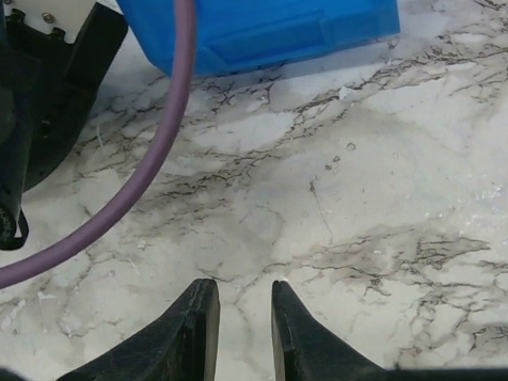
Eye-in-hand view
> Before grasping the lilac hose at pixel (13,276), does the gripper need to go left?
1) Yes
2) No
1
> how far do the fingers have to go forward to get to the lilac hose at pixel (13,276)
0.8 cm
